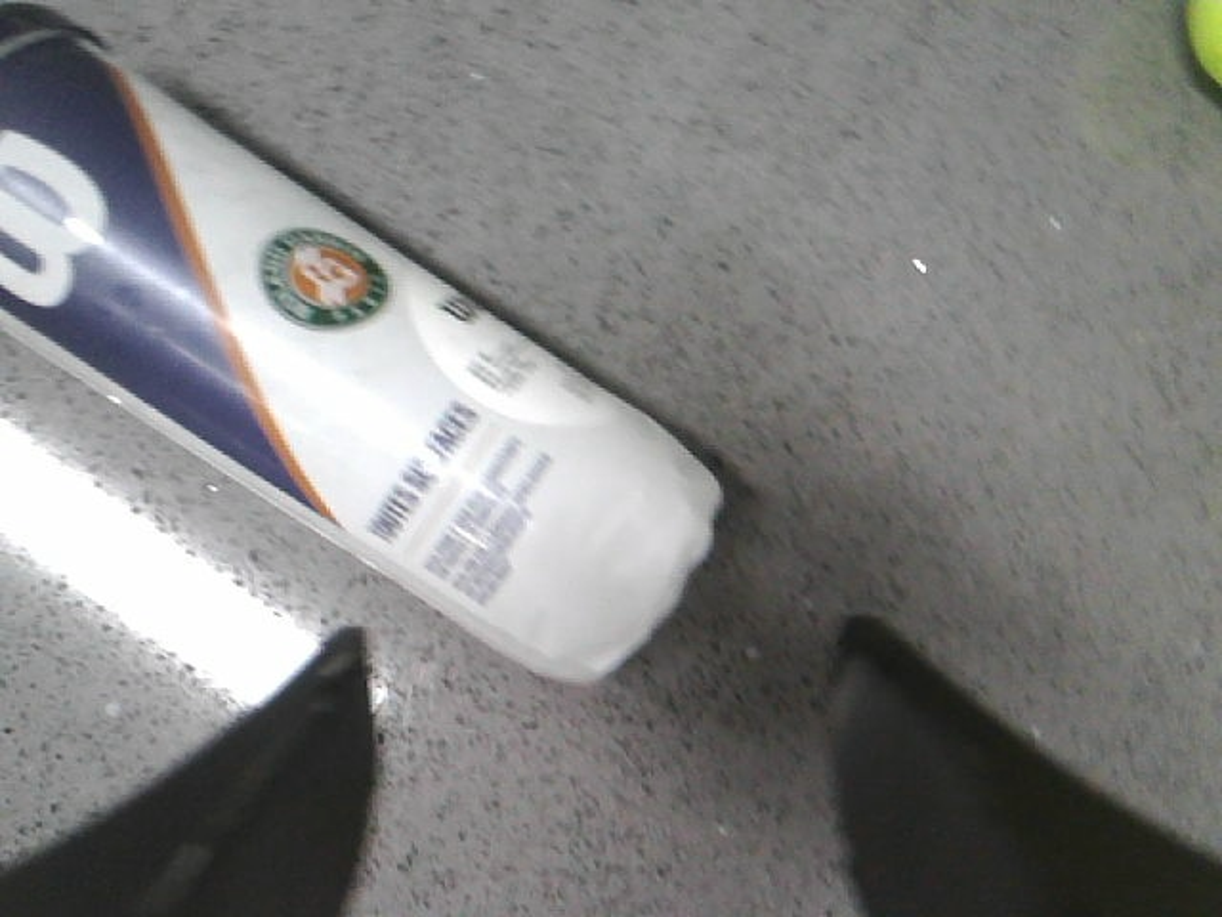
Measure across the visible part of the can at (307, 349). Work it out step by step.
Physical size ~ 6.9 cm
Edges: (225, 471), (382, 240)
Size in the image = sqrt((382 - 225)**2 + (471 - 240)**2) = 279 px
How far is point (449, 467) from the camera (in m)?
0.219
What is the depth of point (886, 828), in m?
0.097
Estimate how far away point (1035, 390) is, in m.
0.324
